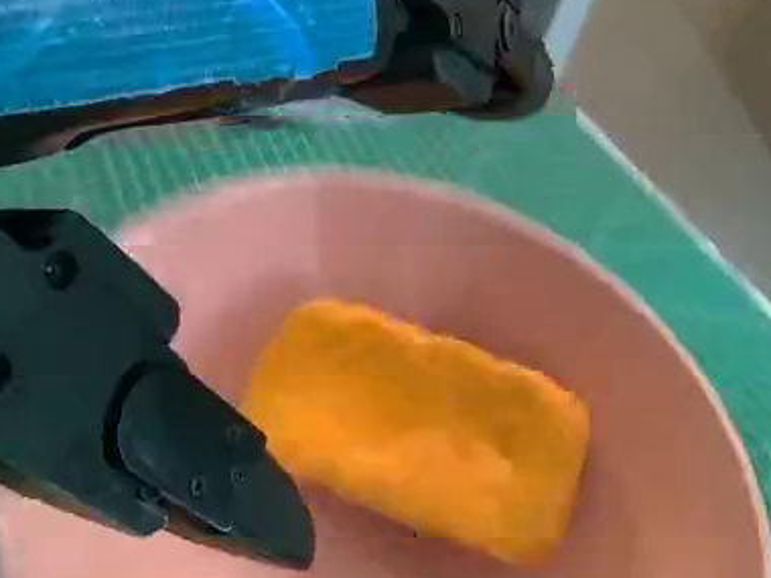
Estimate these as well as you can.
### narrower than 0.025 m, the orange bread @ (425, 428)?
No.

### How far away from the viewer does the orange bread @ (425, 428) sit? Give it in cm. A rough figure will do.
26

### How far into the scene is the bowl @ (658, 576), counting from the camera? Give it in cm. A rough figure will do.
23

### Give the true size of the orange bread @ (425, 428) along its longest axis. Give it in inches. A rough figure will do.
4

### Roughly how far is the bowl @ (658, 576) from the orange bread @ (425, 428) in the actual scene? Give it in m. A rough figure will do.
0.08

